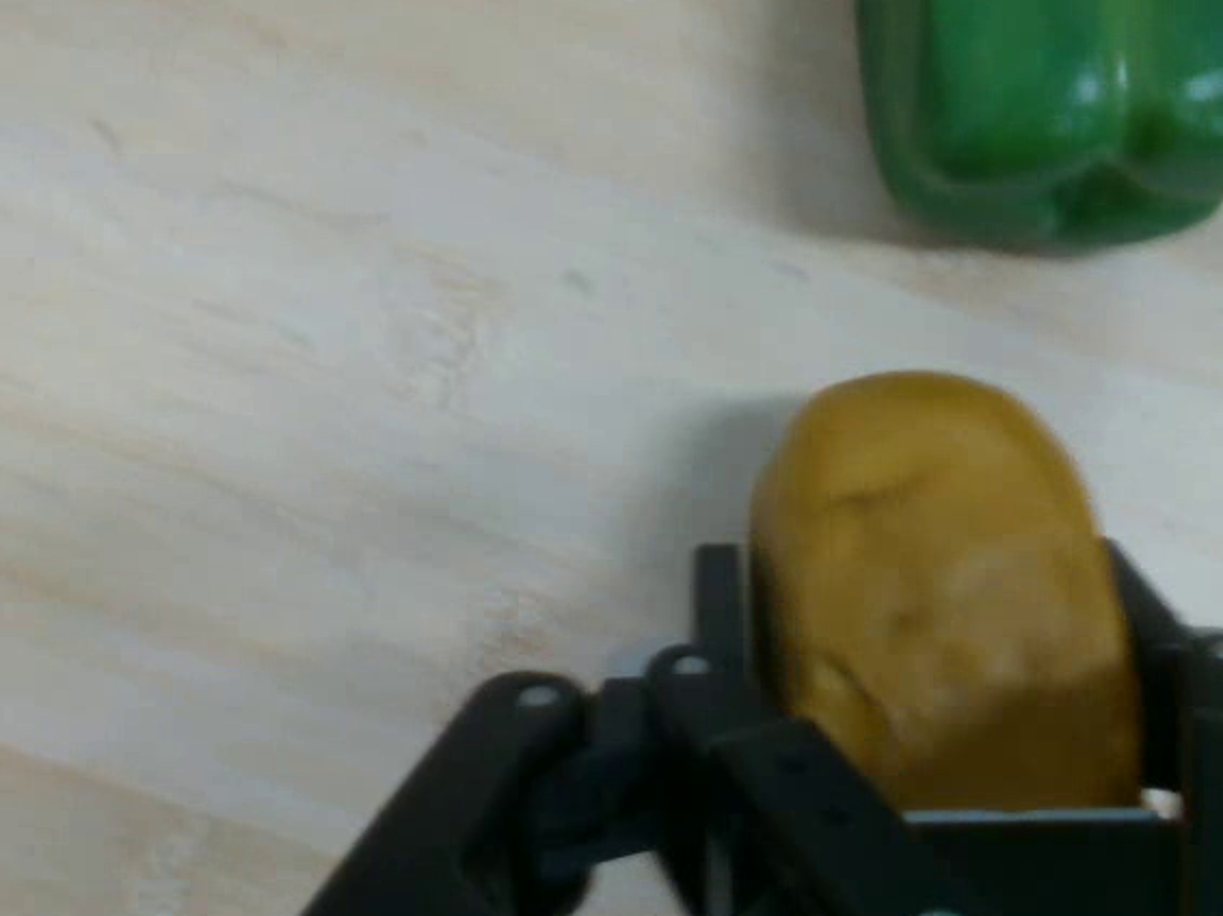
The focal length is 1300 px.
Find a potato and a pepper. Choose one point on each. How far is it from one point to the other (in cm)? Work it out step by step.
Potato: pixel (945, 586), depth ≈ 16.1 cm
Pepper: pixel (1103, 76), depth ≈ 17.9 cm
Gap in the image plane ≈ 7.2 cm
Depth gap = 17.9 - 16.1 = 1.8 cm
Total distance = √(gap in the image plane² + depth gap²) = √(7.2² + 1.8²) = 7.4 cm
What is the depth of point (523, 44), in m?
0.23
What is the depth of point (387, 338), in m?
0.21
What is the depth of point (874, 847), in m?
0.10
